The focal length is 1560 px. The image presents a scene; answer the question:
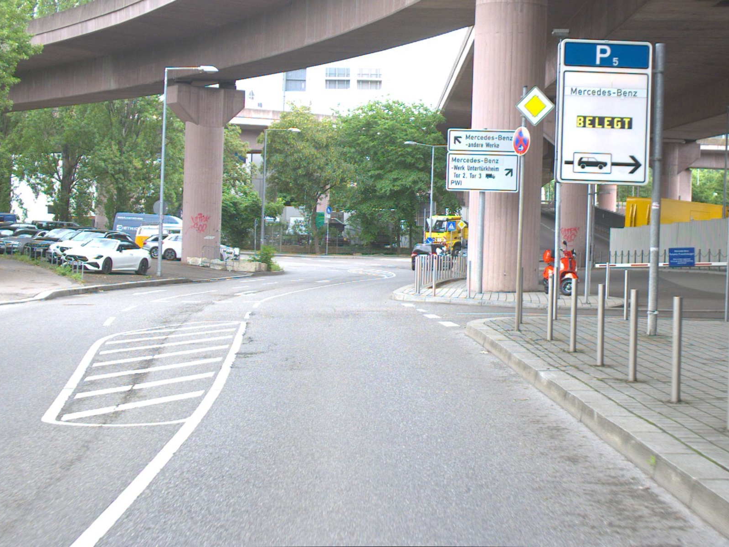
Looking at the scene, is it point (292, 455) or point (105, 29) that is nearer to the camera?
point (292, 455)

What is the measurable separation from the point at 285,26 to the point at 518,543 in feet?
203

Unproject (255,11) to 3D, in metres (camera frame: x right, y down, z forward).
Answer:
(-4.89, -11.76, 70.46)

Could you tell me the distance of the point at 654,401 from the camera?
13607 millimetres

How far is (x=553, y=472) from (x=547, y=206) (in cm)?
3258

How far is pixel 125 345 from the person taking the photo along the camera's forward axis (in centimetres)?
2204

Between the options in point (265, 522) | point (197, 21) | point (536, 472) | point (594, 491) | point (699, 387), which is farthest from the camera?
point (197, 21)

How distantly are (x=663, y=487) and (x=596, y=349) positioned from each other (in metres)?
10.0

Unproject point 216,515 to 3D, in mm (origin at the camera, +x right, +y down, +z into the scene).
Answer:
(-842, 1362, 8866)

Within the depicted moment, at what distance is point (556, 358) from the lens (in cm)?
1838

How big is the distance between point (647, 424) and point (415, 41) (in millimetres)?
51978

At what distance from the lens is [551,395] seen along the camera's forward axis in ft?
51.7

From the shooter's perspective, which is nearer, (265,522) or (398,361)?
(265,522)

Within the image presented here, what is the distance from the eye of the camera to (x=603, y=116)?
74.8 ft

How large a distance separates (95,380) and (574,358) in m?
5.60

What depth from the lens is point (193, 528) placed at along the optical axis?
330 inches

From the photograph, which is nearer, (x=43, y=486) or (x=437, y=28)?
(x=43, y=486)

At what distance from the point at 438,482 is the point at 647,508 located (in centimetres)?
165

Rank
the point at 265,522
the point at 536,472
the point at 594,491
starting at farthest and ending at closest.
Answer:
the point at 536,472, the point at 594,491, the point at 265,522

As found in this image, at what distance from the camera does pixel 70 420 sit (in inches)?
524

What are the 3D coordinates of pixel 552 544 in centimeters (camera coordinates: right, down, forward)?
(97, 139, 805)

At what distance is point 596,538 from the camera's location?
8271 millimetres

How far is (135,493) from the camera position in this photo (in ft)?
31.3
